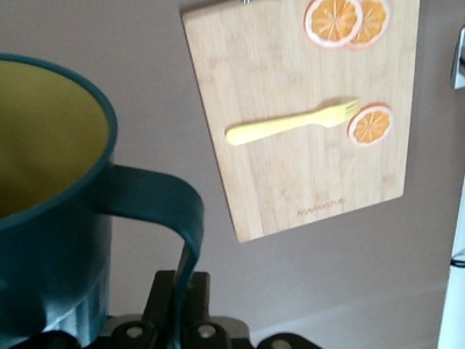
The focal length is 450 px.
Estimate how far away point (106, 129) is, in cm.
12.3
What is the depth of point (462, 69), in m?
0.52
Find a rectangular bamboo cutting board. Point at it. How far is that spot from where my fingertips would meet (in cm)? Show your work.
Where the fingertips would meet: pixel (181, 315), depth ≈ 16.4 cm
Rectangular bamboo cutting board: pixel (260, 70), depth ≈ 46.8 cm
Ahead = object depth - fingertip depth = 46.8 - 16.4 = 30.4 cm
Right of the fingertips ≈ 6.4 cm
Down from the fingertips ≈ -13.9 cm
Distance = sqrt(ahead^2 + right^2 + down^2) = sqrt(30.4^2 + 6.4^2 + (-13.9)^2) = 34.0 cm
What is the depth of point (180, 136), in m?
0.52
